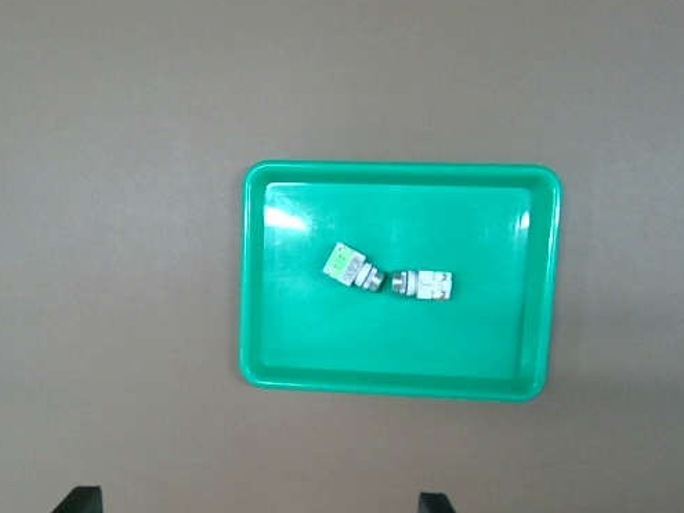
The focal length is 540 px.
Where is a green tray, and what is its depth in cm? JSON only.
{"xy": [401, 357], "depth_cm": 61.4}
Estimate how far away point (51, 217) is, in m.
0.636
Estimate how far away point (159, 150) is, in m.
0.614
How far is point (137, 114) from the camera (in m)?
0.611
